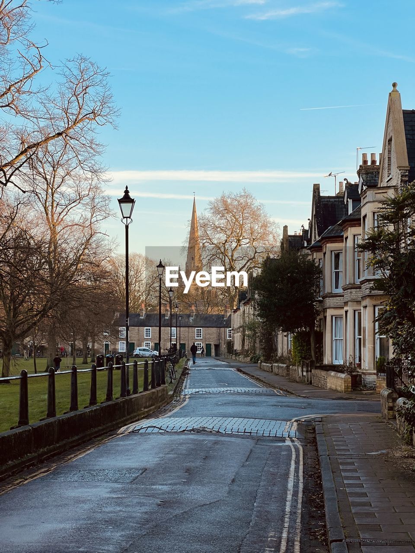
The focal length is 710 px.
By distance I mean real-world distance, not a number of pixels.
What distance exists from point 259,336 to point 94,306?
76.2ft

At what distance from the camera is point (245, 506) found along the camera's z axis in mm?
7523

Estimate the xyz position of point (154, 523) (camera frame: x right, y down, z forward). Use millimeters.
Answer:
(-491, 2289, 6570)

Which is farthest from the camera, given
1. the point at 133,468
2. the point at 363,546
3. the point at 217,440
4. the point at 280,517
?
the point at 217,440

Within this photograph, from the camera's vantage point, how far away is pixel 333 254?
121 feet

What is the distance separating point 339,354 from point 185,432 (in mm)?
23822

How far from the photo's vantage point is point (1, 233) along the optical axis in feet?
103

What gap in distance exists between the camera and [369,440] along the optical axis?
12469 millimetres

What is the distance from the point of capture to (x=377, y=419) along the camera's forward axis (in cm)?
1634

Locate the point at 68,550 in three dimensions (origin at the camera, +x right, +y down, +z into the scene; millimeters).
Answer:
(-1103, 2180, 5645)

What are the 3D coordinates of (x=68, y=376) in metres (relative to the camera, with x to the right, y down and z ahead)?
(-2.43, 1.75, 12.38)

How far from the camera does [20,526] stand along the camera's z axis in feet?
20.9

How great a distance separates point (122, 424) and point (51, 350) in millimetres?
31118

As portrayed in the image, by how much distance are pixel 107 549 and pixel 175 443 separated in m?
6.30

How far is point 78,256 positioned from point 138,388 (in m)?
19.6

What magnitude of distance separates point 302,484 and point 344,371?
70.5ft

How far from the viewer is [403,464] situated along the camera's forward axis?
390 inches

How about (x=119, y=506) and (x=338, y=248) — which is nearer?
(x=119, y=506)

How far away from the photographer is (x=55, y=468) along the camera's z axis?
31.6 ft

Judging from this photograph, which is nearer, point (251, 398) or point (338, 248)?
point (251, 398)

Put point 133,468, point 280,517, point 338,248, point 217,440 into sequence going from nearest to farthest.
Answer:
point 280,517
point 133,468
point 217,440
point 338,248

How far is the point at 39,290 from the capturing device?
25.8 metres
